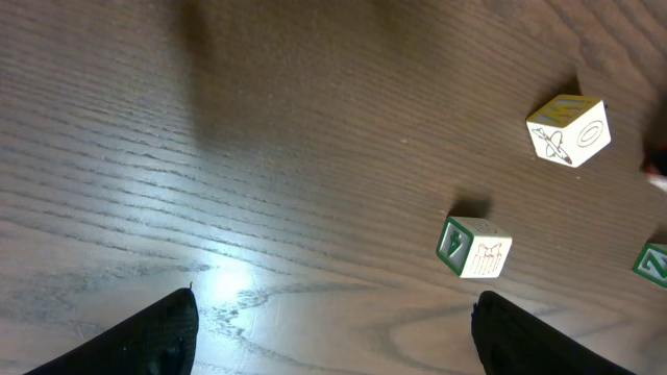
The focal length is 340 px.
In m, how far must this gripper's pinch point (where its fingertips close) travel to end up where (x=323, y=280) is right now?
0.123

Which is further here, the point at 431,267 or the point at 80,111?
the point at 431,267

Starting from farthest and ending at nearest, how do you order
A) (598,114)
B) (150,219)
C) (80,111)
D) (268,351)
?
(268,351), (598,114), (150,219), (80,111)

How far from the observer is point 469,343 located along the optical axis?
28.0cm

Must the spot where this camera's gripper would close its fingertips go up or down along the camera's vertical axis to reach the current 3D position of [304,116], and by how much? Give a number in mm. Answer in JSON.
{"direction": "up", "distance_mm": 71}

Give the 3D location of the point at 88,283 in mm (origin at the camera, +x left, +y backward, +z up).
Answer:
(129, -174, -50)

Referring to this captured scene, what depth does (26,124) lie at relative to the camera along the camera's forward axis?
0.144 meters

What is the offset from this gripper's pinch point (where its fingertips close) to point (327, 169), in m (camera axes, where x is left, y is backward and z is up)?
(0.004, -0.095, 0.044)

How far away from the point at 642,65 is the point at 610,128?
4.5cm

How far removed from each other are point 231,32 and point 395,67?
84 mm

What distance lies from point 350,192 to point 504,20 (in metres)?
0.131

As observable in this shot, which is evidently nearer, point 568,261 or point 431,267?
point 431,267

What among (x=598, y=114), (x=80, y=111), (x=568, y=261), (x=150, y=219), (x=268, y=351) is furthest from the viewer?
(x=568, y=261)

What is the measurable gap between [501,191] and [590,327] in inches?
8.23

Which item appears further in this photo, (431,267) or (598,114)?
(431,267)

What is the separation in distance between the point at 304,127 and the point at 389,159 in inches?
2.14

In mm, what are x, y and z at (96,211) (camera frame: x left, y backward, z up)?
(117, -163, -11)

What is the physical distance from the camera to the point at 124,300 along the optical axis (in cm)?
18.3

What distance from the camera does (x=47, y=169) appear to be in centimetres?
15.1

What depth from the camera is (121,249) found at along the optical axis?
0.173 meters

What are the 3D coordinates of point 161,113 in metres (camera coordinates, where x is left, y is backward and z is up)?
(0.082, -0.157, 0.035)

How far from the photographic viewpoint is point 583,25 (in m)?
0.206

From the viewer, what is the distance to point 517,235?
0.828ft

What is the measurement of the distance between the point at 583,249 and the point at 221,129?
298 mm

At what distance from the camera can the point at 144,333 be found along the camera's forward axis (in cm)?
7.0

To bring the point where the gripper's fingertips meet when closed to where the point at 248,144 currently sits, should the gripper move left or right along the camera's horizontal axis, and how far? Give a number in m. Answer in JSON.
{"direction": "left", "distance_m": 0.044}

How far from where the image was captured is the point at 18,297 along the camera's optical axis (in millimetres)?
167
